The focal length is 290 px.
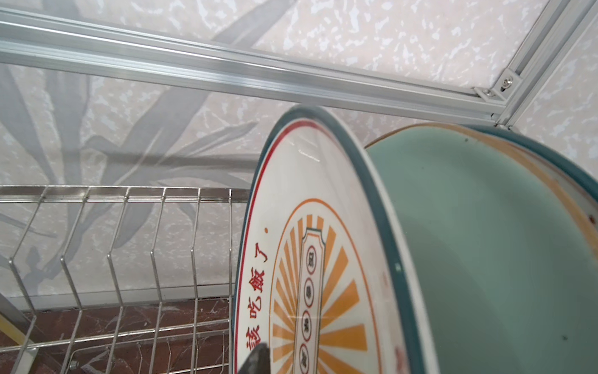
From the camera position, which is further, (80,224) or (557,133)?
(80,224)

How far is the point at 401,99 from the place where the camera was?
0.301 m

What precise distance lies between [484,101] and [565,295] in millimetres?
301

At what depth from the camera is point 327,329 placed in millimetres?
125

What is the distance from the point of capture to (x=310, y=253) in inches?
5.73

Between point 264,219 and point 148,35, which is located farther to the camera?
point 148,35

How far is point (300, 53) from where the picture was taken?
0.291m

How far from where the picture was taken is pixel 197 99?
0.313m

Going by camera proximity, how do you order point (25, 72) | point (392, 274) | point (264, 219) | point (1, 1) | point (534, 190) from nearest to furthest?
point (392, 274) → point (534, 190) → point (264, 219) → point (1, 1) → point (25, 72)

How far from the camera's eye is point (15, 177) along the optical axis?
0.352 meters

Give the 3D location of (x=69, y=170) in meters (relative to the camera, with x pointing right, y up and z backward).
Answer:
(-0.258, 0.018, -0.354)

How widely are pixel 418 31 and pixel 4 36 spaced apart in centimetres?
34.2

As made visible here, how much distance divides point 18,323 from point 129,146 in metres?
0.178

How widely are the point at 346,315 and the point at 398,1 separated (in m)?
0.273

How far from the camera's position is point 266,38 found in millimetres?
278

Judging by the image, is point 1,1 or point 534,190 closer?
point 534,190

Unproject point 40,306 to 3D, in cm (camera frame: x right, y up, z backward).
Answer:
(-38.5, -16.9, -46.7)

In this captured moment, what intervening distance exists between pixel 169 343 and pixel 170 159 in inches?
10.70

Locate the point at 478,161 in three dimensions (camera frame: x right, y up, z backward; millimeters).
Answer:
(67, 9, -101)

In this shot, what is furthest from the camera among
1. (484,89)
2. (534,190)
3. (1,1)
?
(484,89)

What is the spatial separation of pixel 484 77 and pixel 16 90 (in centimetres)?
48.0

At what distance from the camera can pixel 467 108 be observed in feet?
1.030

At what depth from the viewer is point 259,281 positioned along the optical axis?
213 mm
